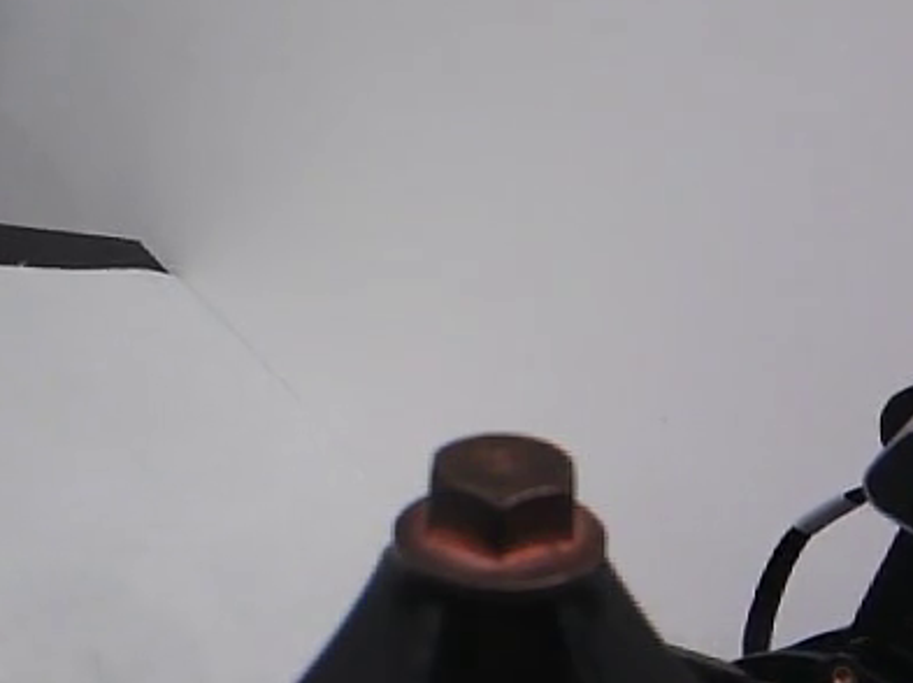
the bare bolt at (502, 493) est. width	1.3 centimetres
